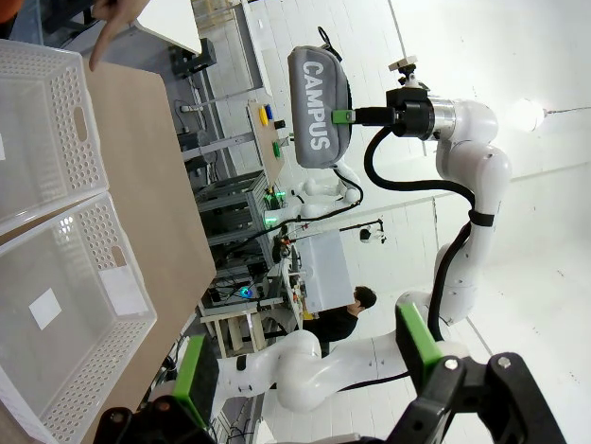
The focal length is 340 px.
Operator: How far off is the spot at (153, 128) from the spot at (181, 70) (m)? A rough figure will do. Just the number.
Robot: 2.7
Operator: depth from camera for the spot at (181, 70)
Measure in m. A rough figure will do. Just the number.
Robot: 3.0
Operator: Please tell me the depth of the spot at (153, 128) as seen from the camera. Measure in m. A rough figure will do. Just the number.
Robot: 0.8
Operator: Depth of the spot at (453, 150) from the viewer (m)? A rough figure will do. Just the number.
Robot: 0.6
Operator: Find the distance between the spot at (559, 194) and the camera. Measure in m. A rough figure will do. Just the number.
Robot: 3.9
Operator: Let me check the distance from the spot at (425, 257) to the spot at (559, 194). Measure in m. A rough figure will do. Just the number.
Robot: 2.3
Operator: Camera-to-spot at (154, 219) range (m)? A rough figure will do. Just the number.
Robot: 0.7
